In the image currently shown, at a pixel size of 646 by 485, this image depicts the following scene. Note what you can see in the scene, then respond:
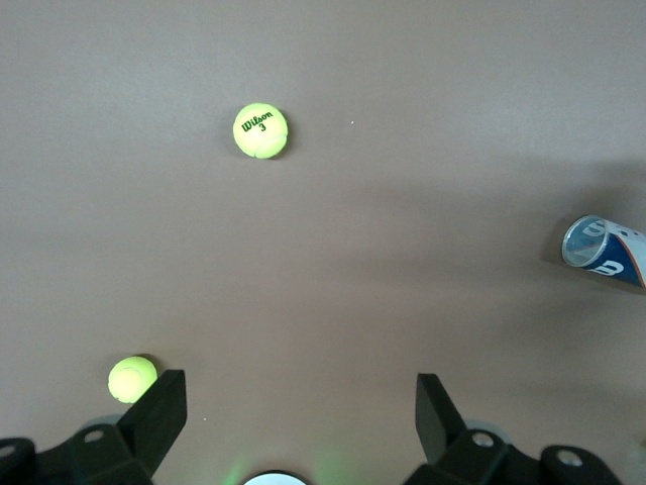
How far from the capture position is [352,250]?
1.903 feet

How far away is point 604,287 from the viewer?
60.8cm

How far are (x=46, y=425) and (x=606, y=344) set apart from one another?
0.93 metres

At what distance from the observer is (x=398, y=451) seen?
67.6 cm

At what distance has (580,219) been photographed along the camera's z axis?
0.58 metres

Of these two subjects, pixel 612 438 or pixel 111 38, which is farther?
pixel 612 438

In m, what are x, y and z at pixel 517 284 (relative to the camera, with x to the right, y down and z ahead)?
(0.296, 0.058, 0.603)

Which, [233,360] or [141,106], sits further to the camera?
[233,360]

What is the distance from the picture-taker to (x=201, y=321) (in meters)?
0.60

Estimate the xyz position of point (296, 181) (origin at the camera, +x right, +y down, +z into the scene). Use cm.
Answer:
(-4.2, -9.2, 55.2)

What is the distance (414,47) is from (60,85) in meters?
0.47

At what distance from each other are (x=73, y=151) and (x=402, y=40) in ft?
1.53

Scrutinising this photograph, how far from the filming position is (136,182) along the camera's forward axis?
21.48 inches

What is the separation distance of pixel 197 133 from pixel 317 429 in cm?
50.7

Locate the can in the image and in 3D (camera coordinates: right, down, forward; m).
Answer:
(605, 251), at (0.376, 0.006, 0.522)

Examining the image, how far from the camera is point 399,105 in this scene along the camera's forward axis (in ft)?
1.74

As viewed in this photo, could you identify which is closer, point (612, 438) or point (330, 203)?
point (330, 203)

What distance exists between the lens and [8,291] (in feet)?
1.91
